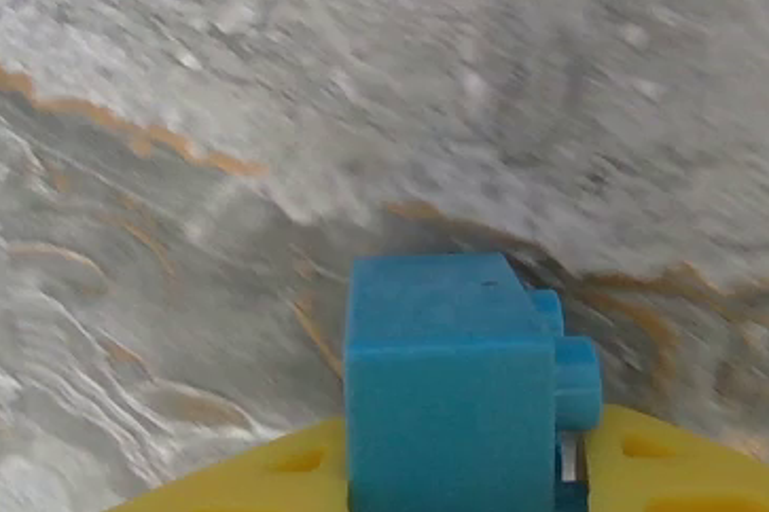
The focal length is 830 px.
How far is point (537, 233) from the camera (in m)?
0.107
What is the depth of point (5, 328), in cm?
12.0
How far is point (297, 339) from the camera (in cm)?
11.4
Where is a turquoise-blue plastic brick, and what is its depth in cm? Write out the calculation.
Position in the image: (467, 375)
Edge pixels: (348, 451), (553, 451)
Apparent size = 553 - 348 = 205 px
Real size ≈ 1.9 cm
Depth = focal length * real size / apparent size = 830 * 1.9 / 205 = 7.7 cm
